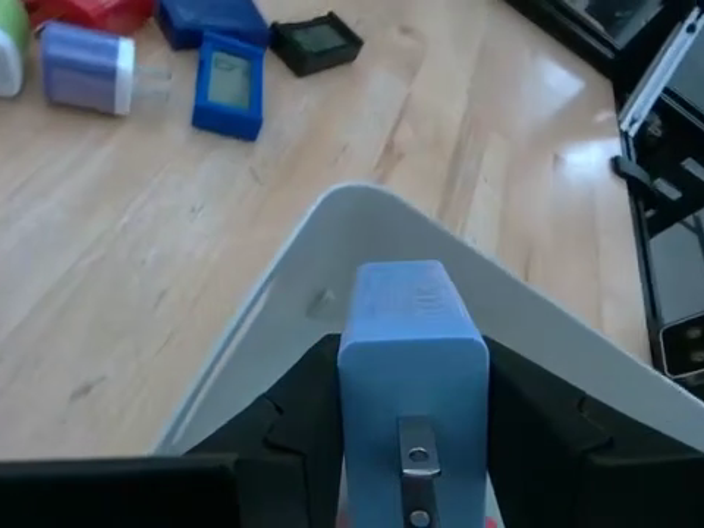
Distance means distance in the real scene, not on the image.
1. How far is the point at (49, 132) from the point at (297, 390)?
I get 20.1 centimetres.
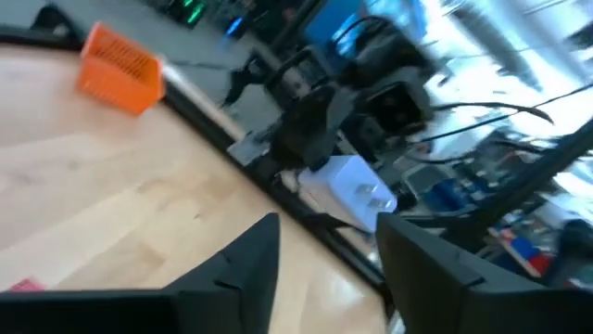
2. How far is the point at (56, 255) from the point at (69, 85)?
I get 28.7 centimetres.
